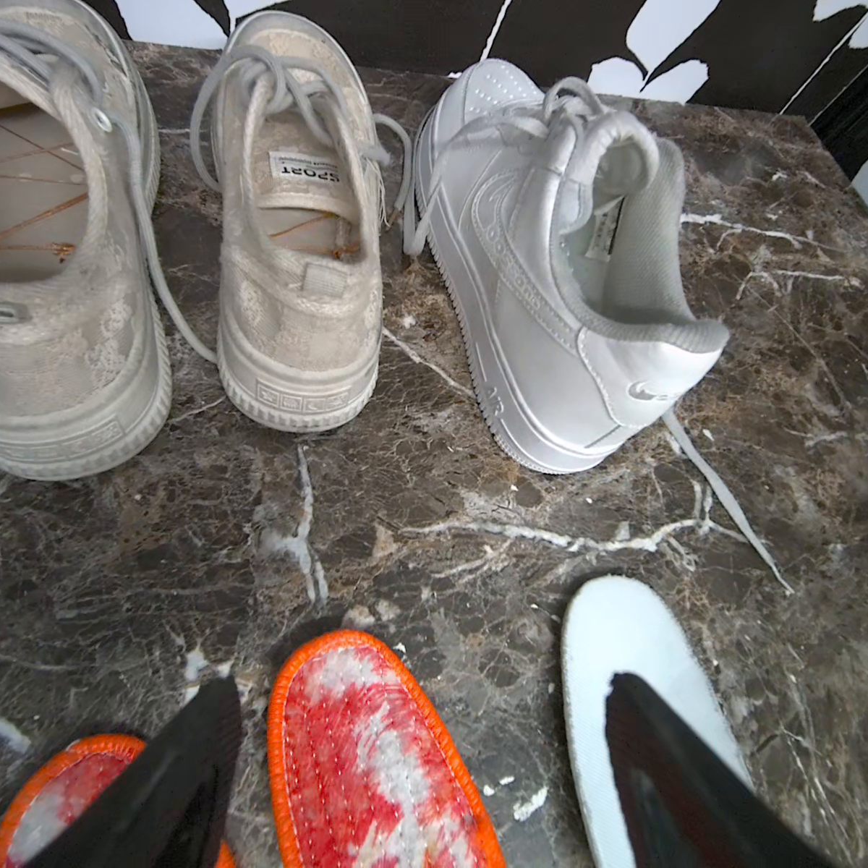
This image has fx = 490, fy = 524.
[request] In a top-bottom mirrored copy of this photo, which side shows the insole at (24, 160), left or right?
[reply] left
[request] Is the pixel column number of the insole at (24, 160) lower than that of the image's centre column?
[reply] yes
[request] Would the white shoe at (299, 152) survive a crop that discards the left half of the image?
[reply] no
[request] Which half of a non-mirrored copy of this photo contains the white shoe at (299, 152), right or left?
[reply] left
